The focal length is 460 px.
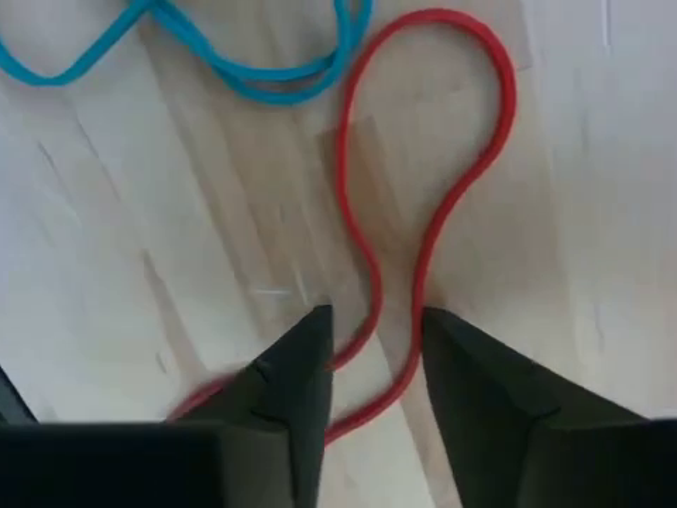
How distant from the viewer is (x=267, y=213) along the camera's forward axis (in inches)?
3.35

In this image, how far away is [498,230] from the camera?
0.08m

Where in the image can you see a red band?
[460, 184]

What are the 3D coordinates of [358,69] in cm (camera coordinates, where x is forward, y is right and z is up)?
(7.8, 0.3, 3.1)

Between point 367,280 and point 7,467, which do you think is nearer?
point 7,467

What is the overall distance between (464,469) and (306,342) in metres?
0.04

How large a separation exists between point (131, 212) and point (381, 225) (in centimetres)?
4.7

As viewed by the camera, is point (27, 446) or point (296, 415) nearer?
point (27, 446)

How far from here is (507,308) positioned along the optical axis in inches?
3.50

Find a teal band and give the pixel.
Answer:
(195, 43)

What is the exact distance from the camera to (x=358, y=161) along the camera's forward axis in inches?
3.26

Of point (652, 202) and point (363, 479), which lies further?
point (363, 479)

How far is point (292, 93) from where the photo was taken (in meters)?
0.08

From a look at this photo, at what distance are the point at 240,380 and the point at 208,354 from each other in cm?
2.6

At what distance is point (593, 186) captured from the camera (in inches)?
3.11

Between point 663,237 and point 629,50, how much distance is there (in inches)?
1.34

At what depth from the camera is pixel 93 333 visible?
9.2 centimetres

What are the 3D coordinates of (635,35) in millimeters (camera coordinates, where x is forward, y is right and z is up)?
(69, 46, 34)

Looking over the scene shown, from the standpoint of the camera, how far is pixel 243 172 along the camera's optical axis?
0.08 m
